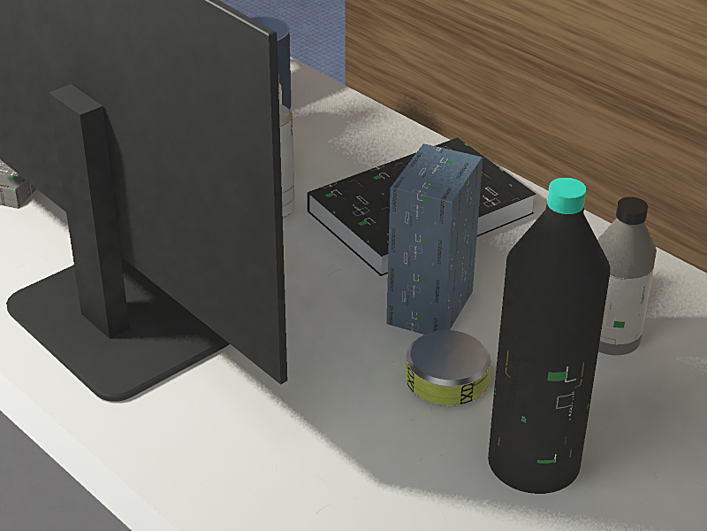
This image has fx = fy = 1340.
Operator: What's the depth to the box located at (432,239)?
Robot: Depth: 1.35 metres.
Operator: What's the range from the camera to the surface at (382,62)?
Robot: About 2.08 metres from the camera.
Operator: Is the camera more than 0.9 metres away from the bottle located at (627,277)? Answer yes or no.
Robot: yes
